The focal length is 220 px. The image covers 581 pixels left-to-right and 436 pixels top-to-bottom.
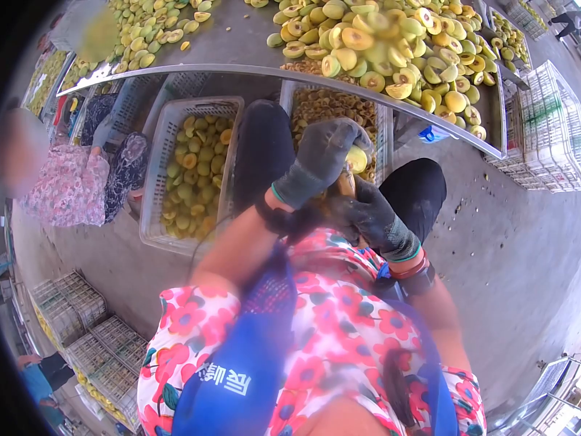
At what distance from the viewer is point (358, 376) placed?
0.172 metres

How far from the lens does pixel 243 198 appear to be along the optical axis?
18.71 inches

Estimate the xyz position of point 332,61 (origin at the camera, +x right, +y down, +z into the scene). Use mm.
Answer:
(80, -361, 416)

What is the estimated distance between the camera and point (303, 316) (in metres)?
0.223

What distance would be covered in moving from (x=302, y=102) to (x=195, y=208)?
58.0cm

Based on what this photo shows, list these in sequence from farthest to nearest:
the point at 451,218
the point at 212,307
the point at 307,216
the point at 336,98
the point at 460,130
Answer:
the point at 451,218, the point at 336,98, the point at 460,130, the point at 307,216, the point at 212,307

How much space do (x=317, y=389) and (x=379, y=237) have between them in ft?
0.654

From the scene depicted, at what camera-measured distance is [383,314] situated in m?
0.256

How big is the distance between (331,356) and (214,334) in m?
0.123

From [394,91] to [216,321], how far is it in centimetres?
53.1

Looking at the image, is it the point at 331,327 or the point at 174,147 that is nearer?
the point at 331,327

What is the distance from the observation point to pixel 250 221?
0.309 m

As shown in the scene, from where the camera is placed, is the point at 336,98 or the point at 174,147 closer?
the point at 336,98

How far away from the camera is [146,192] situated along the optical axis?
0.736 meters

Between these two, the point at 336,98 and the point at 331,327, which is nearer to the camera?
the point at 331,327

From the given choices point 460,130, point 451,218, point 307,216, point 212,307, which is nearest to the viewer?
point 212,307

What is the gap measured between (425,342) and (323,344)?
0.137 m

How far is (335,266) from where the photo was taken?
0.343 meters

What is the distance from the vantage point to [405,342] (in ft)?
0.708

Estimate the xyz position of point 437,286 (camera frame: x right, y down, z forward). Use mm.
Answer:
(232, 111, 288)

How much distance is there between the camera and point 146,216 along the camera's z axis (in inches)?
29.60

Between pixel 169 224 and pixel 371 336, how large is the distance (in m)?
0.904

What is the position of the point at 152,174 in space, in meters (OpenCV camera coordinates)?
(-0.555, -0.168, 0.750)
